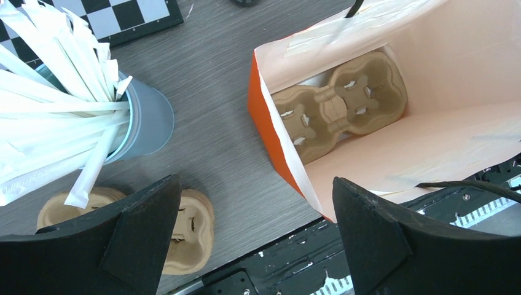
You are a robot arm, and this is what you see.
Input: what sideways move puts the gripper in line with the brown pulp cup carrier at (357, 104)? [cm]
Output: Right by 15.4 cm
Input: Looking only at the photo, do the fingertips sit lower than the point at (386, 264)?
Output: No
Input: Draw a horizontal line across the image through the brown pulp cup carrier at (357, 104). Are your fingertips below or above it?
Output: Below
